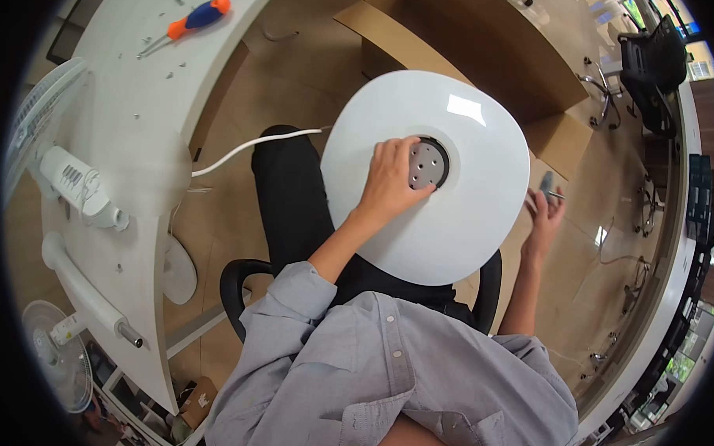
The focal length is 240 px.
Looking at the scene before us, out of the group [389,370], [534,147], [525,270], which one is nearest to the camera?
[389,370]

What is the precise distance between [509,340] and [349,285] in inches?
13.38

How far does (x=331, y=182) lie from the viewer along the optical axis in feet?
1.589

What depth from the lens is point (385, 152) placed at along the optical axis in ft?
1.223

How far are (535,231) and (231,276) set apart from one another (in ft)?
1.995

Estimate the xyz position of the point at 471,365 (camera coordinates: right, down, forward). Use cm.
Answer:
(14.3, 18.8, 24.6)

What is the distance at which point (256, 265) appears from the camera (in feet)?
1.667

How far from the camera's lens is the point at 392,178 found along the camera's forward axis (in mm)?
350

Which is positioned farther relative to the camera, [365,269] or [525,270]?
[365,269]

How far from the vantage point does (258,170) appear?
421mm

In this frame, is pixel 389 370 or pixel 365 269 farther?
pixel 365 269

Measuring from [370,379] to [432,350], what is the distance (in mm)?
102

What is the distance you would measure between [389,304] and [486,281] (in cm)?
22.4

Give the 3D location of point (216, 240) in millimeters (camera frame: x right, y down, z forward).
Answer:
(-673, 91, 1010)

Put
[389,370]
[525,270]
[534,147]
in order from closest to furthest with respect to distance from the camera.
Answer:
[389,370] → [525,270] → [534,147]

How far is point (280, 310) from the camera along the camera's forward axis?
13.55 inches

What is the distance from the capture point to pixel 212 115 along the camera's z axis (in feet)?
2.945

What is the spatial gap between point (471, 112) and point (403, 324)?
1.213 ft

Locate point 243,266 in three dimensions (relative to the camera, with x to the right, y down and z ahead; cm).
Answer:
(-25.0, 9.8, 48.6)

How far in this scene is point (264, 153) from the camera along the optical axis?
0.413 metres

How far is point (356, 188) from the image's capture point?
458 millimetres

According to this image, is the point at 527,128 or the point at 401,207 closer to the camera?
the point at 401,207

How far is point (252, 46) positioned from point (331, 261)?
107.4 centimetres
